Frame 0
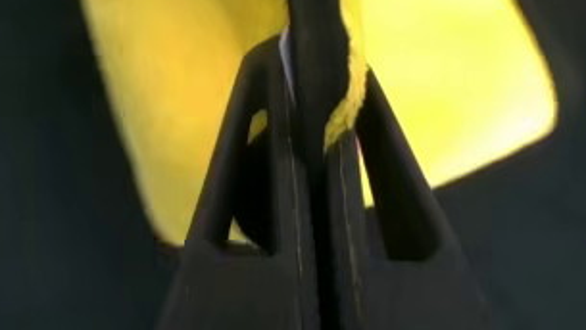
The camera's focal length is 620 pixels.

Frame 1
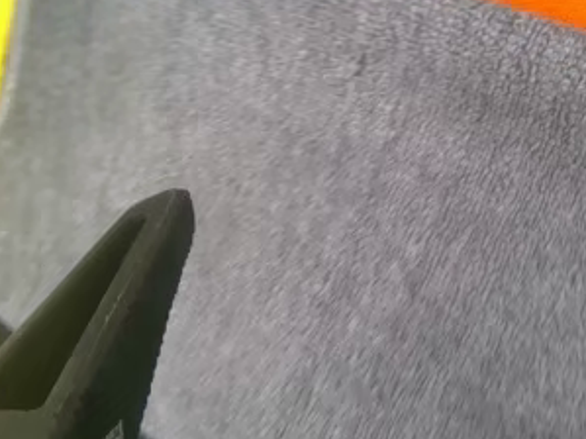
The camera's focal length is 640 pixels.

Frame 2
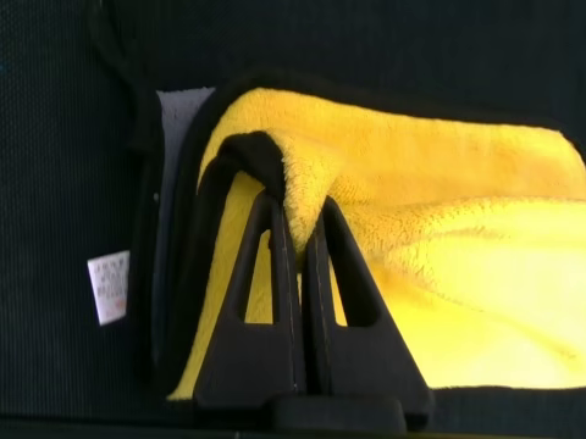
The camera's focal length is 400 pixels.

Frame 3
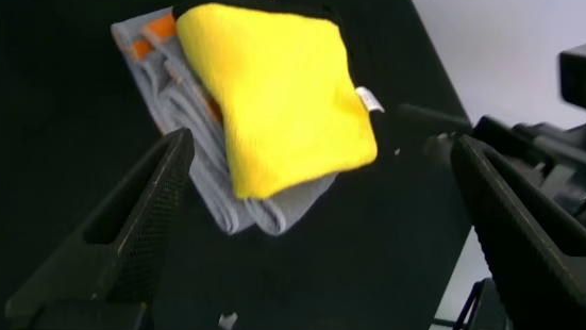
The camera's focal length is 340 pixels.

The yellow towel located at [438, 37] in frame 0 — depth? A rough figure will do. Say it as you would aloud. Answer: Two hundred twenty-six millimetres
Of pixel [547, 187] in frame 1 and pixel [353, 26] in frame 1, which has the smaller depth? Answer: Pixel [547, 187] in frame 1
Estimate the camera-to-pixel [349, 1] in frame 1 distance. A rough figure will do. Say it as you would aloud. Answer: One hundred eighty millimetres
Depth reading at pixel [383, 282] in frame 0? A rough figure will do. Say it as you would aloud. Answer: Seventy-six millimetres
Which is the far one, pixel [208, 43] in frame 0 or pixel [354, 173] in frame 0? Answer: Pixel [208, 43] in frame 0
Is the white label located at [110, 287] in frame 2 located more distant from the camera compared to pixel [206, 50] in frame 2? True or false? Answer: False
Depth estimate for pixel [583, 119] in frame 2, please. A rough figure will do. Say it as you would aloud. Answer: Three hundred two millimetres
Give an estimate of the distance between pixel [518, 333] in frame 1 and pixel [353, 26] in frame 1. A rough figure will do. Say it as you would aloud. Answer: Ninety-six millimetres
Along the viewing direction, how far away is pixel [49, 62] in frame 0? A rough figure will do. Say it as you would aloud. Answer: Two hundred five millimetres
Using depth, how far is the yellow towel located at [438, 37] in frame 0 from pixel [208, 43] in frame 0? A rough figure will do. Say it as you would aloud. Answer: One hundred twelve millimetres
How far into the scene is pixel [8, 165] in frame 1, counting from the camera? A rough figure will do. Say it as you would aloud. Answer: Two hundred sixty millimetres
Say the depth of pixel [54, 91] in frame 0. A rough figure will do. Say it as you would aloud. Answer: Two hundred six millimetres
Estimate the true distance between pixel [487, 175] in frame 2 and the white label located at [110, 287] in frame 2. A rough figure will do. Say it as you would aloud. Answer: Two hundred six millimetres
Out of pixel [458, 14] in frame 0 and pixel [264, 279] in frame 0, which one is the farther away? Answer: Pixel [458, 14] in frame 0
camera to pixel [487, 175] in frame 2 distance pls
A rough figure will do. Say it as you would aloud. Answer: Two hundred thirty-four millimetres
